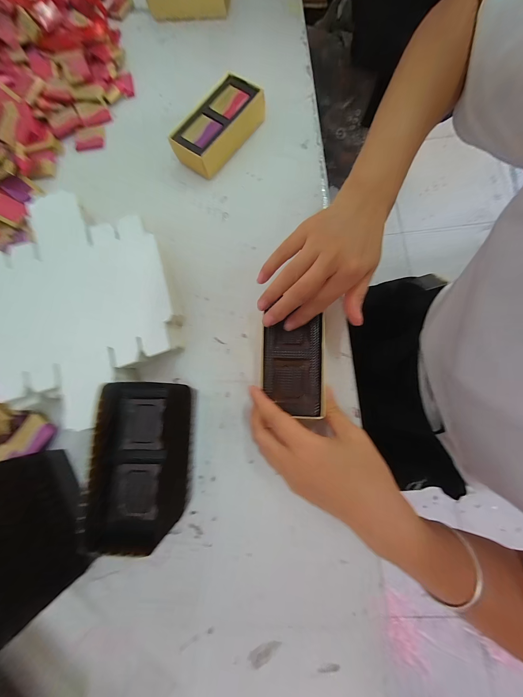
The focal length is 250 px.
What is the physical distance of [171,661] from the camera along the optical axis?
0.721 ft

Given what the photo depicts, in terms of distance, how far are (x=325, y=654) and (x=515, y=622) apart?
154mm

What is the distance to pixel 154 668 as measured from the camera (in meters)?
0.222

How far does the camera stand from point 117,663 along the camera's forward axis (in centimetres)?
22.5

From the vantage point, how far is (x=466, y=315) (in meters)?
0.254

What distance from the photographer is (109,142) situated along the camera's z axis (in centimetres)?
33.3

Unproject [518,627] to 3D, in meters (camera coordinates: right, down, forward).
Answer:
(0.203, 0.219, 0.196)

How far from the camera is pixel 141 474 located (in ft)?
0.647

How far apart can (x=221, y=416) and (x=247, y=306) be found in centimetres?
12.0

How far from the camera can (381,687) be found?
0.208m

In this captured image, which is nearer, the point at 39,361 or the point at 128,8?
the point at 39,361

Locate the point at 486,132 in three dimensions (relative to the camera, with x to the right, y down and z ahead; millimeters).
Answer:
(202, -194, 214)

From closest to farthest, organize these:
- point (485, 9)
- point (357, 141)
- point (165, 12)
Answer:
point (485, 9) < point (165, 12) < point (357, 141)

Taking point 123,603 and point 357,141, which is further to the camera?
point 357,141

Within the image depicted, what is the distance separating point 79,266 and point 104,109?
9.86 inches

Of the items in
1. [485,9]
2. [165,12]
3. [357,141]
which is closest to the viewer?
[485,9]

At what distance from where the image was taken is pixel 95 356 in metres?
0.254

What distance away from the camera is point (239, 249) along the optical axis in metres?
0.287

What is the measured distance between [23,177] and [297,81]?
376 mm

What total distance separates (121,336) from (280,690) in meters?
0.338

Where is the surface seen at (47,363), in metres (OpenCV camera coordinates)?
(-0.211, 0.014, 0.249)

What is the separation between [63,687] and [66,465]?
0.179m

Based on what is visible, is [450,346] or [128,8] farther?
[128,8]
